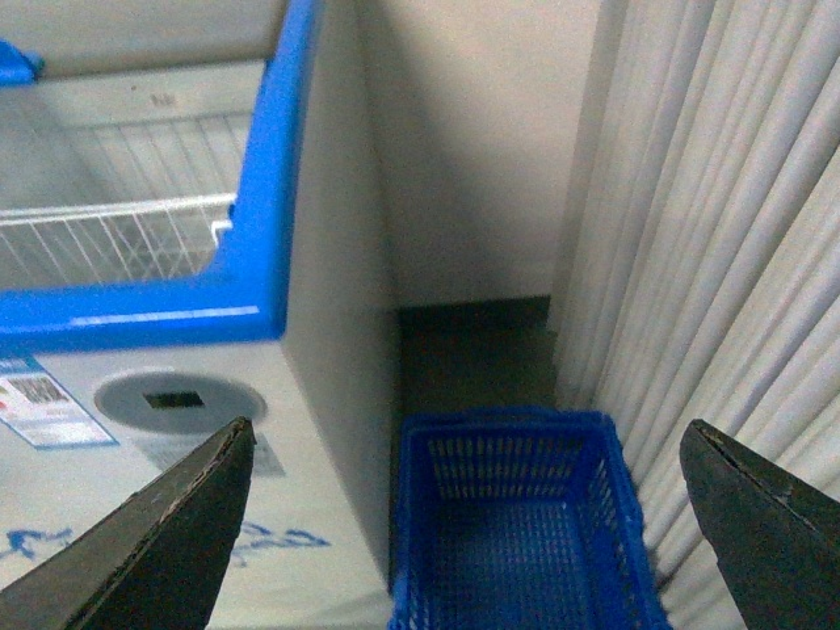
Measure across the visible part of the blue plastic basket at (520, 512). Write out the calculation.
True size ≈ 30.9 cm
Edges: (397, 518), (641, 518)
Apparent size = 641 − 397 = 244 px
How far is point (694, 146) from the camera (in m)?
0.48
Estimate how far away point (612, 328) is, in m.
0.77
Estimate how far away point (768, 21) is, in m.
0.36
